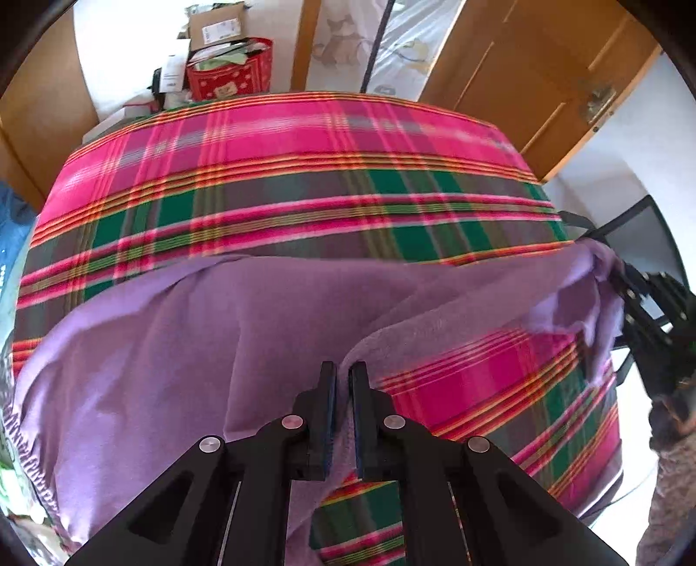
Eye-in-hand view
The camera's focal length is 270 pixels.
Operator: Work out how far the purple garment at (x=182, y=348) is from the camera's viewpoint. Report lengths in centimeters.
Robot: 14.4 cm
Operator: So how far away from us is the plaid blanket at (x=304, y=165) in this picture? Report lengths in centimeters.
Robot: 25.6 cm
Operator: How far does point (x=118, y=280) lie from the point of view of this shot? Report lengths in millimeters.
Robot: 178 mm
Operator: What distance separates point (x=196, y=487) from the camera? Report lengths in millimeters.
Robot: 46 mm
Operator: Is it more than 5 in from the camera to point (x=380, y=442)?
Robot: No
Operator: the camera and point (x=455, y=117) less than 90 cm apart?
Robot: Yes
